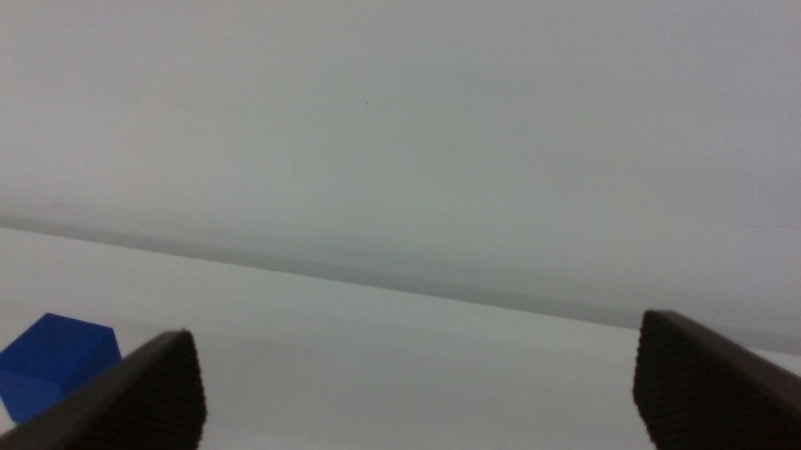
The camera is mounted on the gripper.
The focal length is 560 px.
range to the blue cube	35.9 cm.
